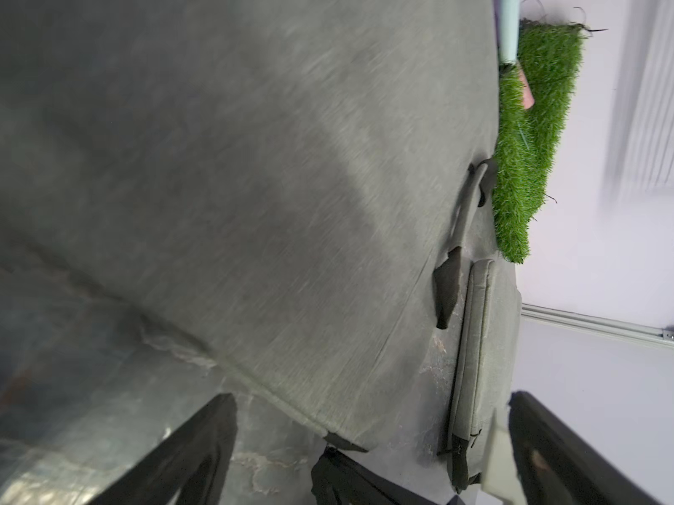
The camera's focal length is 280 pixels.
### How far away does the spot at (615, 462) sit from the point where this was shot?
Roughly 604 millimeters.

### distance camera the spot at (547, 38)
It's 375 millimeters away.

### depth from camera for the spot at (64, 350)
Estimated at 98 millimeters.

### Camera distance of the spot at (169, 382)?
It's 122 millimeters away.

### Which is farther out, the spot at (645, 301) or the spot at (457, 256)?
Looks like the spot at (645, 301).

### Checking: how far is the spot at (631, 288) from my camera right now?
I'd say 633 millimeters.

